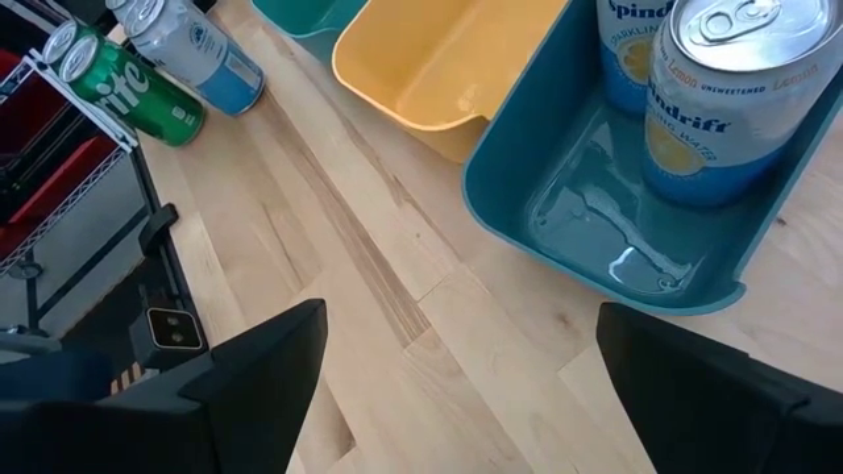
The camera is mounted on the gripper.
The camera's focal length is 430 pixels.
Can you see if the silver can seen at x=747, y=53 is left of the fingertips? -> No
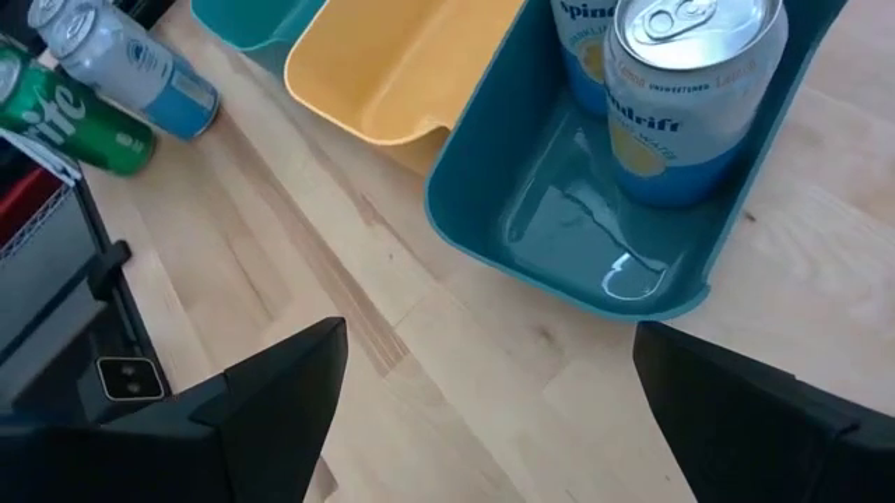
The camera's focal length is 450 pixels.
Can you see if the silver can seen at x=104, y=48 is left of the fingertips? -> Yes
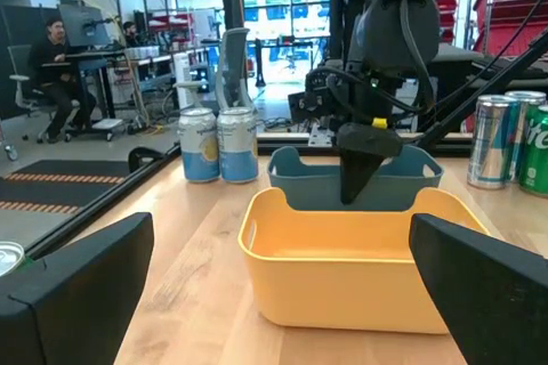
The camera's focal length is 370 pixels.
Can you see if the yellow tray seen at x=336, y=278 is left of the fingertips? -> No
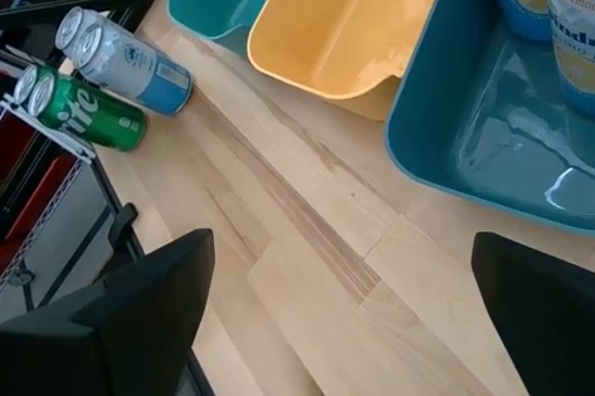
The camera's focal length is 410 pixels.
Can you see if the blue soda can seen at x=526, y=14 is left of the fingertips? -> No
